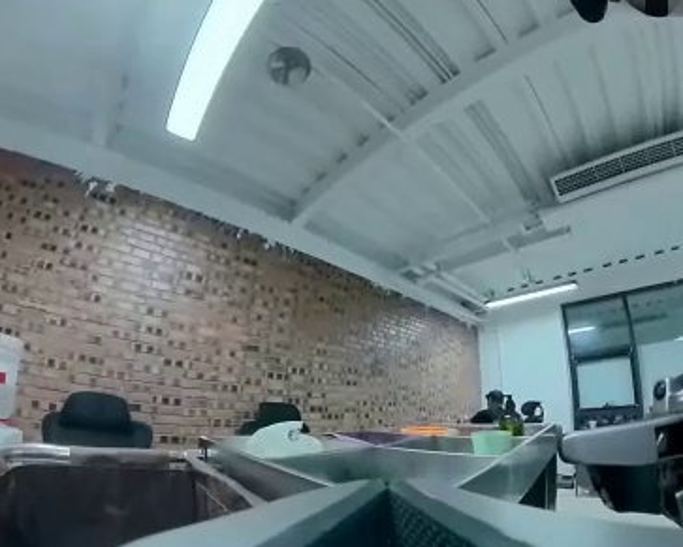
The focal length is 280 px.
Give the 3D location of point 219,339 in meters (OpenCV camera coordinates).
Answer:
(-1.040, 0.520, 2.304)

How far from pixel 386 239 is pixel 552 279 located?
10.769ft

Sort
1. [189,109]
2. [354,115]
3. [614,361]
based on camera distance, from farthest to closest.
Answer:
[614,361] → [354,115] → [189,109]

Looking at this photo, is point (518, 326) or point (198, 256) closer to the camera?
point (198, 256)

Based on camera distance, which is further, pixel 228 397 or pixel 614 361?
pixel 614 361

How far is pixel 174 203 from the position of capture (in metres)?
2.550

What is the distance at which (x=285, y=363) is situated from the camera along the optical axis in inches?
101.26

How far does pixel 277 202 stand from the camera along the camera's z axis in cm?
339.0

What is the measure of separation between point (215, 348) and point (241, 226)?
1260 mm

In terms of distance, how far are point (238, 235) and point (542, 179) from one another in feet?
10.785

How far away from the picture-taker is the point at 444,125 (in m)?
2.405

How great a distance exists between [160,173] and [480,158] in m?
3.098

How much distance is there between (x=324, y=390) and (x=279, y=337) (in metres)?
0.702

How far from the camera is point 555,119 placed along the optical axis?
2095mm

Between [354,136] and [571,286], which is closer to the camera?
[354,136]

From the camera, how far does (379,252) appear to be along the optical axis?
413.4 centimetres

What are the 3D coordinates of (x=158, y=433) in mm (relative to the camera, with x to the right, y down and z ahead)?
(-1375, 1077, 1717)

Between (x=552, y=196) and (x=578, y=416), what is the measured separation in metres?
3.777

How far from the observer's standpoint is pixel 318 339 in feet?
9.581

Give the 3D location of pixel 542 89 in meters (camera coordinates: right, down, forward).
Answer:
(1.577, -1.649, 1.903)

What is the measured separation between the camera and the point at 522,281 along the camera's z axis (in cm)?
461.8

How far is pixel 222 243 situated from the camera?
270.7cm

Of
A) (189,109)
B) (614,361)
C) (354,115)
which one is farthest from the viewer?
(614,361)
